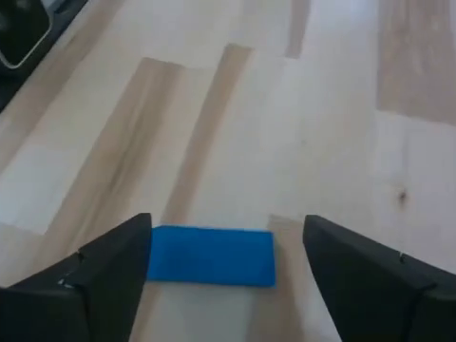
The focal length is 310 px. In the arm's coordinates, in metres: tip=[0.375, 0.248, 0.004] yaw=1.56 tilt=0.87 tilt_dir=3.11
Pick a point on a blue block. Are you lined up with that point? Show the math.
Blue block: at (224, 256)
Where the gripper would land, going straight down: (226, 236)
Error right in the image ≈ -0.001 m
Error up in the image ≈ -0.008 m
Image right, in the arm's axes = (cos(yaw), sin(yaw)) = (cos(1.56), sin(1.56)) = (0.011, 1.000)
Image up, in the arm's axes = (-sin(yaw), cos(yaw)) = (-1.000, 0.011)
Move = error right × image right + error up × image up = -0.001 × (0.011, 1.000) + (-0.008) × (-1.000, 0.011) = (0.008, -0.001) m
Goal = tip + move = (0.375, 0.248) + (0.008, -0.001) = (0.383, 0.247) m
Length of the move = √(0.008² + (-0.001)²) = 0.008 m
Lined up (within 0.02 m)? 0.008 < 0.02, so yes
